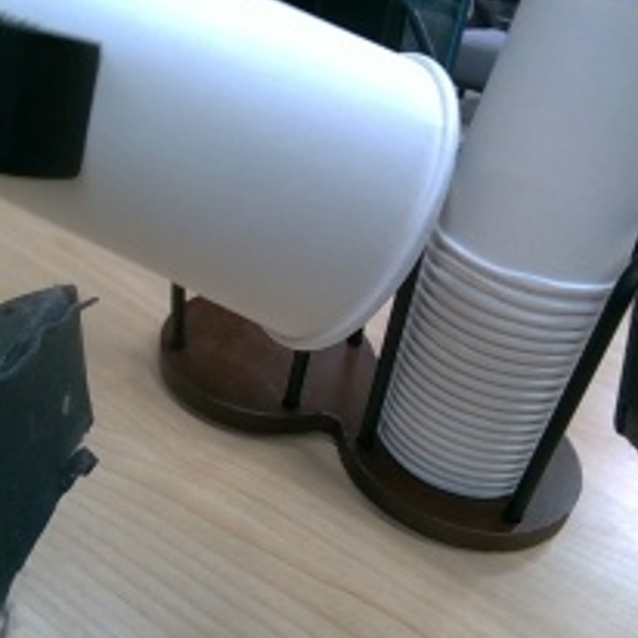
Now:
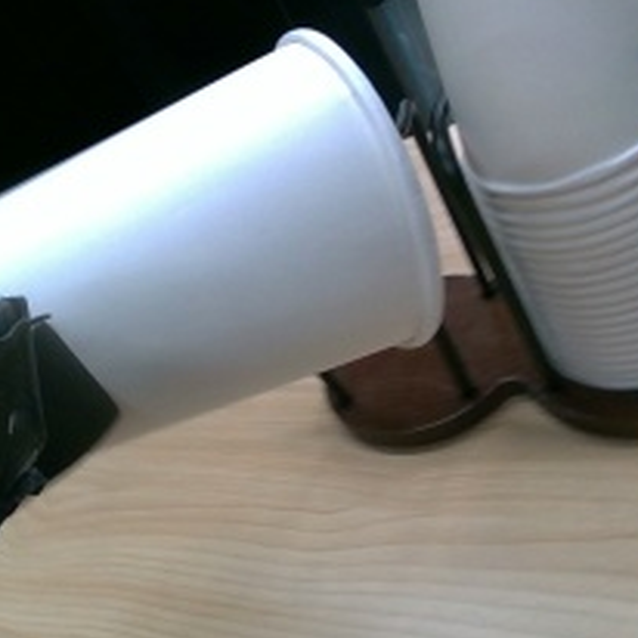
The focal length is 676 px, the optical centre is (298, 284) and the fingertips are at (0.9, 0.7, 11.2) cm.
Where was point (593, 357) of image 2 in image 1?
[413, 434]
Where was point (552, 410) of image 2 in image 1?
[348, 460]
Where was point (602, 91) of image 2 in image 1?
[581, 223]
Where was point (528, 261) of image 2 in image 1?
[423, 319]
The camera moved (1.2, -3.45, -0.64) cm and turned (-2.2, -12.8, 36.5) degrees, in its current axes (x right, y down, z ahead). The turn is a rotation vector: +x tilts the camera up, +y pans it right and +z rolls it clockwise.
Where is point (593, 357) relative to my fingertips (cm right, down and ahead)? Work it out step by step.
Same point in image 1: (413, 434)
Lens distortion: small
With the camera's turn undone = (413, 434) rotated by (2.2, 12.8, -36.5) degrees = (632, 266)
Disparity in y = 266 - 357 = -91 px
Pixels from centre = 266 - 284 = -18 px
Depth = (focal length * move down - pixels from centre * move ahead) / disparity = (676 * (-3.45) - (-18) * (-0.64)) / (-91) = (-2332.2 - 11.52) / (-91) = -2343.72 / (-91) = 25.8 cm
Right of the camera = (x - centre x) * depth / focal length = (593 - 298) * 25.8 / 676 = 11.3 cm
Down from the camera = (y - centre y) * depth / focal length = (357 - 284) * 25.8 / 676 = 2.8 cm
From the fingertips = (right, down, depth) - fingertips = (11.3, 2.8, 25.8) - (0.9, 0.7, 11.2) = (10.4, 2.1, 14.6) cm
Would closing now pinch that exact spot? no
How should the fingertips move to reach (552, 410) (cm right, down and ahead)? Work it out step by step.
Same point in image 1: (348, 460)
Lens distortion: small
With the camera's turn undone = (348, 460) rotated by (2.2, 12.8, -36.5) degrees = (588, 328)
Disparity in y = 328 - 410 = -82 px
Pixels from centre = 328 - 284 = 44 px
Depth = (focal length * move down - pixels from centre * move ahead) / disparity = (676 * (-3.45) - 44 * (-0.64)) / (-82) = (-2332.2 - (-28.16)) / (-82) = -2304.04 / (-82) = 28.1 cm
Right of the camera = (x - centre x) * depth / focal length = (552 - 298) * 28.1 / 676 = 10.6 cm
Down from the camera = (y - centre y) * depth / focal length = (410 - 284) * 28.1 / 676 = 5.2 cm
From the fingertips = (right, down, depth) - fingertips = (10.6, 5.2, 28.1) - (0.9, 0.7, 11.2) = (9.7, 4.5, 16.9) cm
Would closing now pinch that exact spot? no
